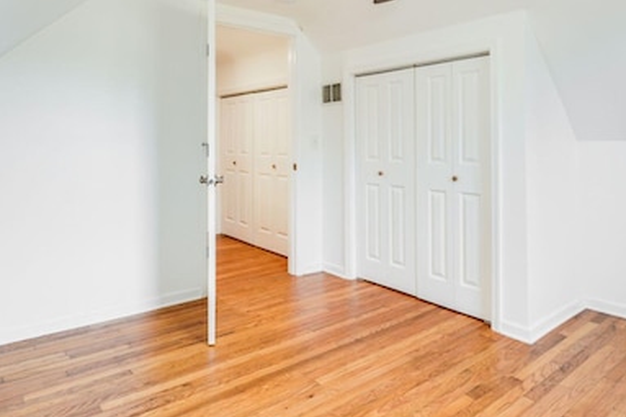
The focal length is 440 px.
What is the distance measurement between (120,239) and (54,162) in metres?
0.66

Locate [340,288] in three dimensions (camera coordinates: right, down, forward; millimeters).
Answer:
(220, 636, 3664)

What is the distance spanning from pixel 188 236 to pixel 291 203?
1.03 m

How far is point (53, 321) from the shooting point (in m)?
2.76

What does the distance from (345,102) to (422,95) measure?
740 millimetres

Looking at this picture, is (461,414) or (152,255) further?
(152,255)

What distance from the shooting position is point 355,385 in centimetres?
226

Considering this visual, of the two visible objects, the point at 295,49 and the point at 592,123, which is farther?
the point at 295,49

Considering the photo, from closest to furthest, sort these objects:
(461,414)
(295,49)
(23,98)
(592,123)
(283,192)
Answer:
(461,414), (23,98), (592,123), (295,49), (283,192)

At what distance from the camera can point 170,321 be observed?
2.98 metres

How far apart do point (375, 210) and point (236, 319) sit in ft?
4.71

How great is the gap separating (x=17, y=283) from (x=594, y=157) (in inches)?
152

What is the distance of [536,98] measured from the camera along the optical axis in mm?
2693

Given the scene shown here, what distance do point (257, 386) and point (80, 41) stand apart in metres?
2.31

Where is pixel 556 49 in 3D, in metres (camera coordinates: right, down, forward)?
(1.49, -0.98, 2.63)

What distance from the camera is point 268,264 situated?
14.5 ft

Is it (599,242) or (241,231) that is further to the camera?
(241,231)

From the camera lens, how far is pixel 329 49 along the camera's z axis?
3.73 meters

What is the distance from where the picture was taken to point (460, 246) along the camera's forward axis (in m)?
3.11

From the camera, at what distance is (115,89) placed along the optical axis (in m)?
2.83

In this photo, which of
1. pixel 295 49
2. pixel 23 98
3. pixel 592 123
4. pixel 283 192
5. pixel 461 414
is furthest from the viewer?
pixel 283 192

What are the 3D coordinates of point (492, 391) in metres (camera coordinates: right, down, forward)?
(0.86, 0.86, 2.22)

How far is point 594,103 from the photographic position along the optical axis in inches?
111
